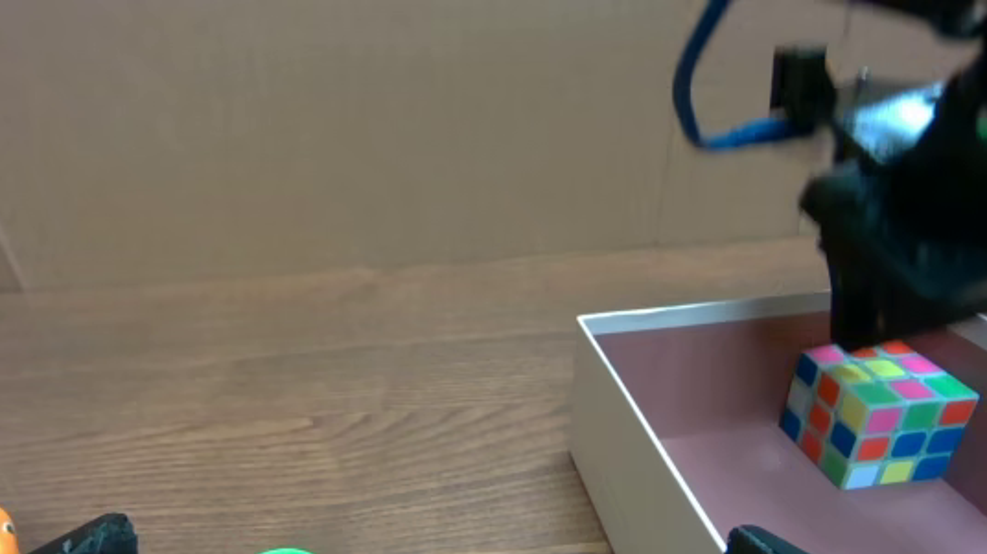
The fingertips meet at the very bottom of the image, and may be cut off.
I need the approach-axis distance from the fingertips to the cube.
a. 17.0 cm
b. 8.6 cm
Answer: a
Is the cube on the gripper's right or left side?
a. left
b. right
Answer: b
